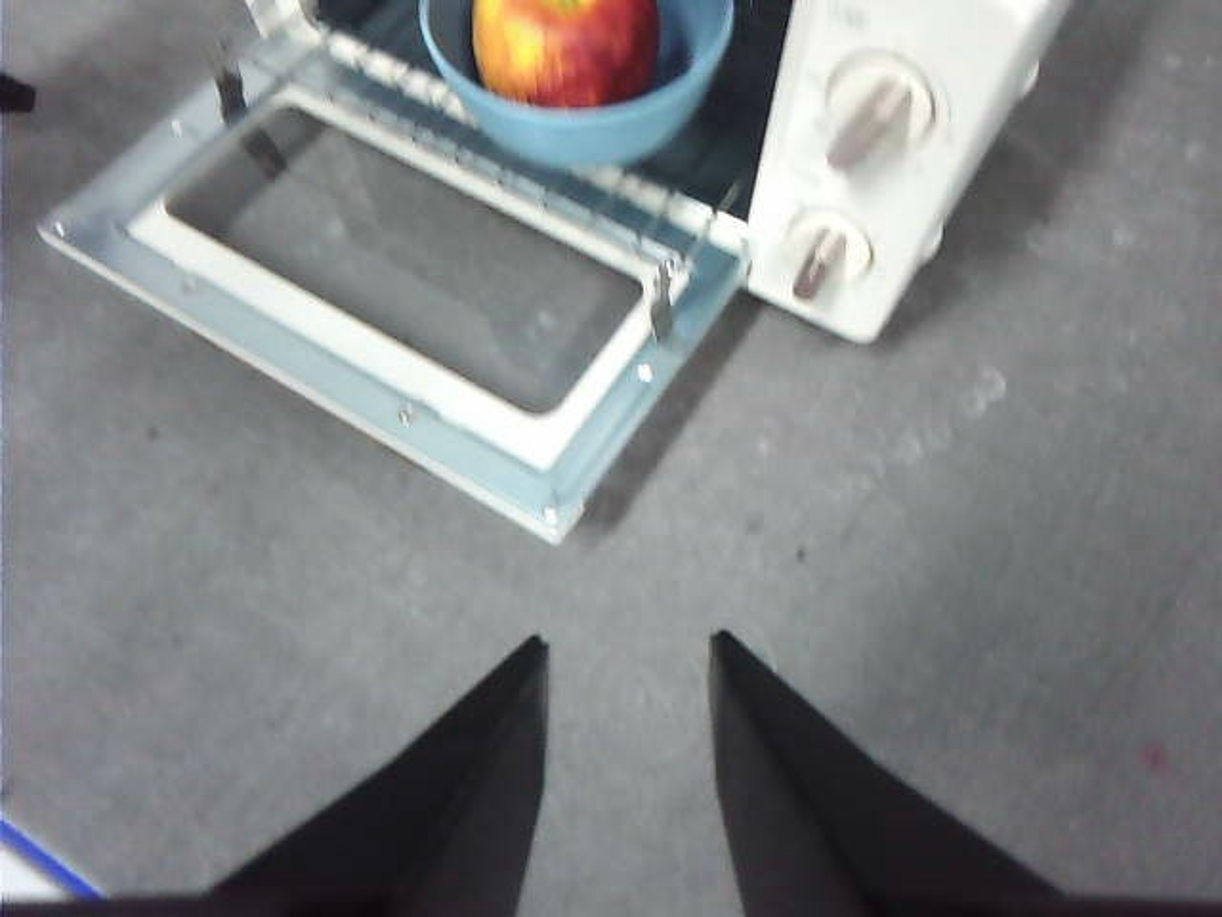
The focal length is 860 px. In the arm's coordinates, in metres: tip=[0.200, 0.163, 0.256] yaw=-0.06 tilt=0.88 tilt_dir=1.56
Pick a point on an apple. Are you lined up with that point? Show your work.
Apple: at (566, 42)
Spot straight below the gripper: (654, 835)
Gap right in the image ~ -0.028 m
Gap up in the image ~ 0.256 m
Image right, in the arm's axes = (cos(yaw), sin(yaw)) = (cos(-0.06), sin(-0.06)) = (0.998, -0.060)
Image up, in the arm's axes = (-sin(yaw), cos(yaw)) = (0.060, 0.998)
Move = gap right * image right + gap up * image up = -0.028 * (0.998, -0.060) + 0.256 * (0.060, 0.998) = (-0.013, 0.257) m
Target = tip + move = (0.200, 0.163) + (-0.013, 0.257) = (0.187, 0.420) m
Length of the move = sqrt((-0.013)**2 + 0.257**2) = 0.257 m
Lined up (within 0.02 m)? 0.257 >= 0.02, so no
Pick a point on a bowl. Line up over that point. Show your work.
Bowl: at (573, 121)
Spot straight below the gripper: (654, 835)
Gap right in the image ~ -0.026 m
Gap up in the image ~ 0.225 m
Image right, in the arm's axes = (cos(yaw), sin(yaw)) = (cos(-0.06), sin(-0.06)) = (0.998, -0.060)
Image up, in the arm's axes = (-sin(yaw), cos(yaw)) = (0.060, 0.998)
Move = gap right * image right + gap up * image up = -0.026 * (0.998, -0.060) + 0.225 * (0.060, 0.998) = (-0.012, 0.226) m
Target = tip + move = (0.200, 0.163) + (-0.012, 0.226) = (0.188, 0.389) m
Length of the move = sqrt((-0.012)**2 + 0.226**2) = 0.226 m
Already lined up (within 0.02 m)? 0.226 >= 0.02, so no
